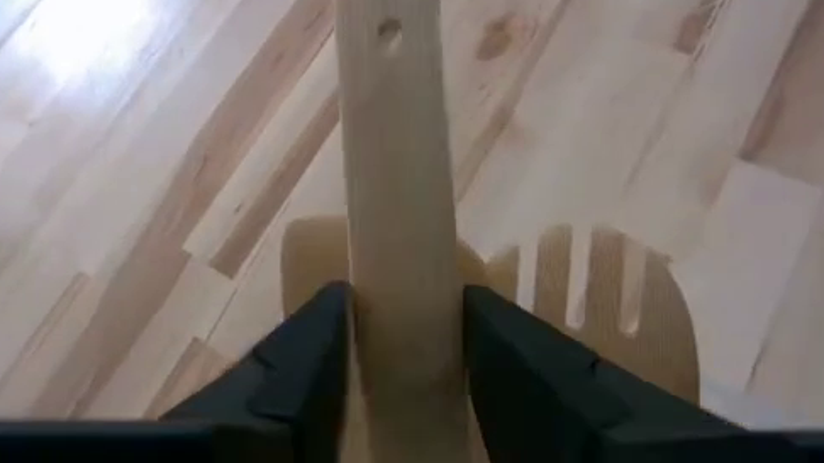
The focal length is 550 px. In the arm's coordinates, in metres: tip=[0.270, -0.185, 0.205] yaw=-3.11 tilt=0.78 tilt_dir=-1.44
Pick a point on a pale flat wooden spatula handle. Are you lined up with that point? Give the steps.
Pale flat wooden spatula handle: pixel (390, 145)
Spot straight below the gripper: (401, 312)
Offset right in the picture ≈ 0.000 m
Offset up in the picture ≈ 0.027 m
Picture right, in the arm's axes = (cos(yaw), sin(yaw)) = (cos(-3.11), sin(-3.11)) = (-1.000, -0.032)
Picture up, in the arm's axes = (-sin(yaw), cos(yaw)) = (0.032, -1.000)
Move = offset right × picture right + offset up × picture up = 0.000 × (-1.000, -0.032) + 0.027 × (0.032, -1.000) = (0.001, -0.027) m
New position = tip + move = (0.270, -0.185) + (0.001, -0.027) = (0.271, -0.212) m
Length of the move = √(0.001² + (-0.027)²) = 0.027 m
Lined up (within 0.02 m)? 0.027 ≥ 0.02, so no
